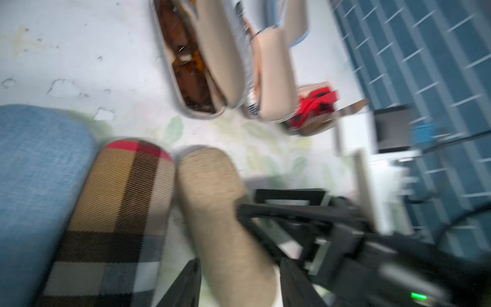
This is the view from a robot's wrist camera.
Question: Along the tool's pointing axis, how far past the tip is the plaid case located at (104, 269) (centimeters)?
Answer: 0.6 centimeters

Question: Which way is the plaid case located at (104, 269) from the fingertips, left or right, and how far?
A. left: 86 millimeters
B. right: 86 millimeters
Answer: A

